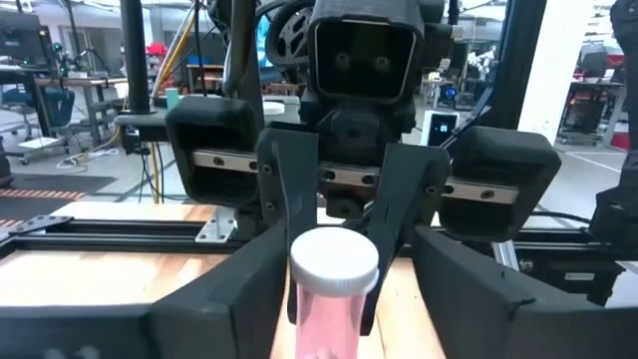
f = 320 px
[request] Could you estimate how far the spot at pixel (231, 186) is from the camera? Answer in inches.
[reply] 7.3
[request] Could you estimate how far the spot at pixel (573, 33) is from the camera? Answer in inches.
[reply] 126.4
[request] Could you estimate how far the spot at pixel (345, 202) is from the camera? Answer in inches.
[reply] 6.9
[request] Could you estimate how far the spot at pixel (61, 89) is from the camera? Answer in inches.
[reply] 152.2
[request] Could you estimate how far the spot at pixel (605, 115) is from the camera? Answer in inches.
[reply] 181.4
